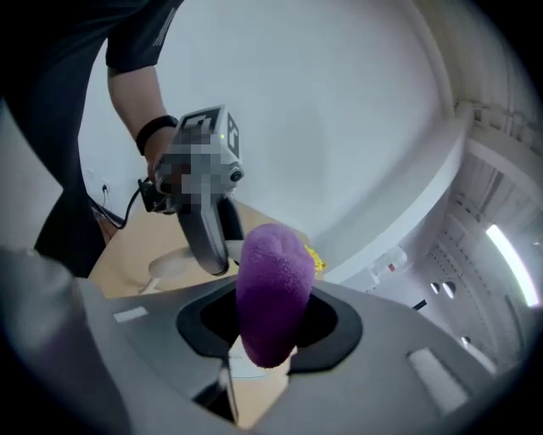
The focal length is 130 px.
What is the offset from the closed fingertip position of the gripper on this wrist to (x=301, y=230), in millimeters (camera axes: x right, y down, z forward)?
(244, 80, 927)

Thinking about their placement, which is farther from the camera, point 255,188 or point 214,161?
point 255,188

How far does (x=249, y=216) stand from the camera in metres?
0.72

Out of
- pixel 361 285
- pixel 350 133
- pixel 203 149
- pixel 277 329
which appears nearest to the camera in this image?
pixel 277 329

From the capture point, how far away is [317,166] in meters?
0.72

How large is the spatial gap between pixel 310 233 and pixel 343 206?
0.35 m

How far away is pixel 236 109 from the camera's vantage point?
0.49 m

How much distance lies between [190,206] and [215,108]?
0.383ft

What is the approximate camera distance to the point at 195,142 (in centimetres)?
10.4

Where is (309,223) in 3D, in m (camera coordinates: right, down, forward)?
(0.290, 0.068, 0.995)

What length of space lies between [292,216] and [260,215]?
24.4 centimetres

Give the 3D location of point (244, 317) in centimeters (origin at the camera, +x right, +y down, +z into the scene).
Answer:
(-1.9, 6.9, 7.1)

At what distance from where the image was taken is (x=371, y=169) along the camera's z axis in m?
0.77

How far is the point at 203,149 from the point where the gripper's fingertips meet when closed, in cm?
13.2

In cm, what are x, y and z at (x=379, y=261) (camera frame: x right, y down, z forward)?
(133.6, 58.6, 127.8)

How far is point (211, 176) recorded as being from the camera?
128 mm

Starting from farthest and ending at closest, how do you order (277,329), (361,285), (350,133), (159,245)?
(361,285), (350,133), (159,245), (277,329)

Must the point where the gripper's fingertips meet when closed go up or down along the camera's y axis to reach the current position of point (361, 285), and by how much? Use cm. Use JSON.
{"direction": "down", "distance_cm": 85.3}

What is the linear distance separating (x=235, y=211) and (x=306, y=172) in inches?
25.99

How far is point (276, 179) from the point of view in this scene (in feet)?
2.42

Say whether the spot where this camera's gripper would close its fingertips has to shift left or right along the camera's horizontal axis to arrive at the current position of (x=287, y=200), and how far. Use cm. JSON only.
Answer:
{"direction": "right", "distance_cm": 10.2}

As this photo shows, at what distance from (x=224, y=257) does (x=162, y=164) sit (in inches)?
4.53

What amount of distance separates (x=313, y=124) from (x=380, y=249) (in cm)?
124.9

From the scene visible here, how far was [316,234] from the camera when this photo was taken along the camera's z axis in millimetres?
1093

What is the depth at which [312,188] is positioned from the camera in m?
0.81

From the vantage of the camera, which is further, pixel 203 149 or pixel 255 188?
pixel 255 188
